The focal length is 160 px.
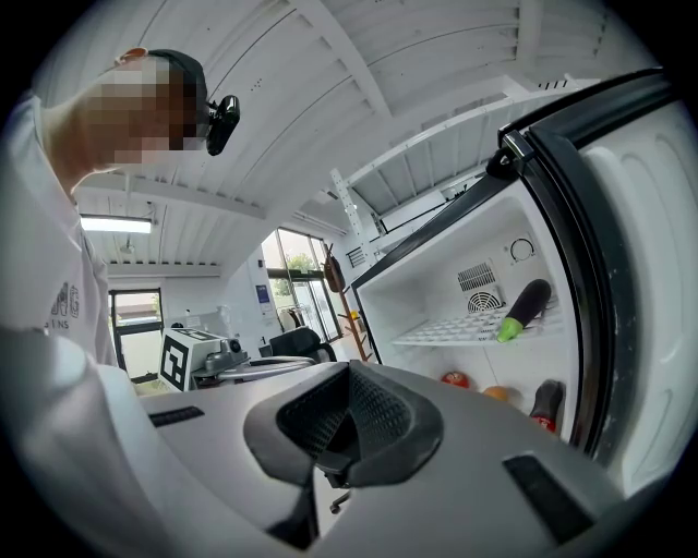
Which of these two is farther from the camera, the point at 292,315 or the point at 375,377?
the point at 292,315

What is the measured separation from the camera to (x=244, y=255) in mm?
2528

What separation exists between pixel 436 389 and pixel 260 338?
12.532ft

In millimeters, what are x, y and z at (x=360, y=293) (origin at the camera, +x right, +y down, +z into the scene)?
(27, 35, 413)

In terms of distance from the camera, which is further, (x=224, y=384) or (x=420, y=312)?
(x=420, y=312)

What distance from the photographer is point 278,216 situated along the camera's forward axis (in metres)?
2.04

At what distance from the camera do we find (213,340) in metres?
0.16

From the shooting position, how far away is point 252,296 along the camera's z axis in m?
3.31

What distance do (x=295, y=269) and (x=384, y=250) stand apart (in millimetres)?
4457

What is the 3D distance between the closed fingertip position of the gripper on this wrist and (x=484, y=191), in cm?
19.2

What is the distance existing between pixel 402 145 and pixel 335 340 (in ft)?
17.59

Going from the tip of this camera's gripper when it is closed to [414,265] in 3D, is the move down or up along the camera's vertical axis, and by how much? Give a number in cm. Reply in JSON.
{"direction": "up", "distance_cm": 7.9}

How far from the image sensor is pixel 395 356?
39.4cm

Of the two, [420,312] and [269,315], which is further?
[269,315]

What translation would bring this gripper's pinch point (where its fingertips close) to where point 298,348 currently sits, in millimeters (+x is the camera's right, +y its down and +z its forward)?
(-320, 382, 873)

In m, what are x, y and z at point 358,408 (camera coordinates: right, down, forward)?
(0.005, 0.080, 0.088)

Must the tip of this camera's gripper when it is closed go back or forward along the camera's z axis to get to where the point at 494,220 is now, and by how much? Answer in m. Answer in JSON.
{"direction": "forward", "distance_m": 0.051}

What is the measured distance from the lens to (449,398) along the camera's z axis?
5.8 cm

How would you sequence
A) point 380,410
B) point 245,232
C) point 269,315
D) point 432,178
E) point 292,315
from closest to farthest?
point 380,410
point 432,178
point 245,232
point 269,315
point 292,315

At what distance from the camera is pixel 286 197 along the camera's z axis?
1902 millimetres

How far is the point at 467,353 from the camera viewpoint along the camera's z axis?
371mm

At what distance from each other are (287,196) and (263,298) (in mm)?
2500

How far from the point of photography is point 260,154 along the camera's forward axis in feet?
4.23

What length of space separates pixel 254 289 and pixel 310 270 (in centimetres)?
220.5

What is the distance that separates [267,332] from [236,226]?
2.32 metres

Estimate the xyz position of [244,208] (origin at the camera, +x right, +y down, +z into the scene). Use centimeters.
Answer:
(-132.5, -90.2, 178.7)

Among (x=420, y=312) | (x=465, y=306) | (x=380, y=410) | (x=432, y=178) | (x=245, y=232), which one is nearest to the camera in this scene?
(x=380, y=410)
